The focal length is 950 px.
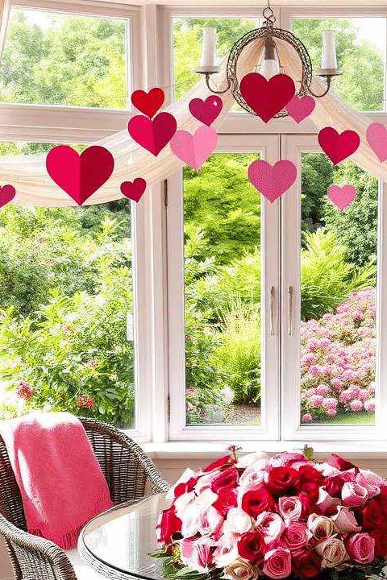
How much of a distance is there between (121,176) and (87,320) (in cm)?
67

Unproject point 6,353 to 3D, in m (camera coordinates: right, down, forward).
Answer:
(-0.81, 0.28, 4.19)

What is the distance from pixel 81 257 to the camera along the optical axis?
4307 millimetres

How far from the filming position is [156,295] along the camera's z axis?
4.31 m

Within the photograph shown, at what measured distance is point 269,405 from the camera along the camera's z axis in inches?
171

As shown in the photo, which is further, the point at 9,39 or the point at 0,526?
the point at 9,39

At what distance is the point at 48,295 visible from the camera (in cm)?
426

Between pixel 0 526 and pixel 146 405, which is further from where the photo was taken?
pixel 146 405

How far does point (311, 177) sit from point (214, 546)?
2.28 meters

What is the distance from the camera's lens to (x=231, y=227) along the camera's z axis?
4.35 meters

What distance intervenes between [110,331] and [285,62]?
1436 mm

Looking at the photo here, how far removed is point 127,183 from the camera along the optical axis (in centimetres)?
403

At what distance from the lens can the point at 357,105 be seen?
14.0ft

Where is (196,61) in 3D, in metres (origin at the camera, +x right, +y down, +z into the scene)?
(0.02, -1.00, 4.34)

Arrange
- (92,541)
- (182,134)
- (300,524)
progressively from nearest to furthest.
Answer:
(300,524) < (92,541) < (182,134)

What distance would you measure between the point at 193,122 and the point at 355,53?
0.82 metres

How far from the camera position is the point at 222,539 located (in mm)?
2420

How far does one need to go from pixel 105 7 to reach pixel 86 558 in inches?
99.7

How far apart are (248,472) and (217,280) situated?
6.11 ft

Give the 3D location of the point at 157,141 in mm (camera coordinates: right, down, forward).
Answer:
(-136, -573, 3796)

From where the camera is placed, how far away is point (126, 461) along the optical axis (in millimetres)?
3702

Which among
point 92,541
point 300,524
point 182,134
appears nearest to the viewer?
point 300,524

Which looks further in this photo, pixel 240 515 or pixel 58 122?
pixel 58 122
